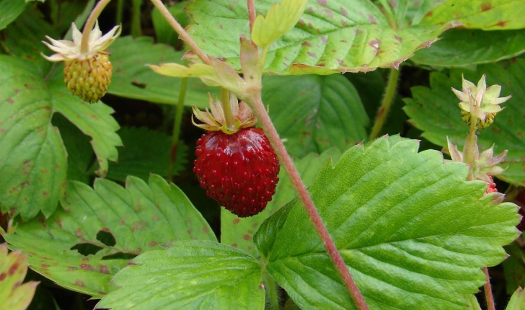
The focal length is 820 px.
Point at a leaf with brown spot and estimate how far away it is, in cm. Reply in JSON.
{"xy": [111, 220], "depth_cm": 14.3}
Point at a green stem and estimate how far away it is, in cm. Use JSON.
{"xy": [177, 127], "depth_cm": 16.5}
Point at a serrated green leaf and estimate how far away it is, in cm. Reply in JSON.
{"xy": [281, 197], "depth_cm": 14.5}
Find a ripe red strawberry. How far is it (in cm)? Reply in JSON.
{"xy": [235, 159], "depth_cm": 12.1}
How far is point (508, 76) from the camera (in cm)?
16.0
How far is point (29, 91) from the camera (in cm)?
15.2
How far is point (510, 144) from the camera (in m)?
0.157
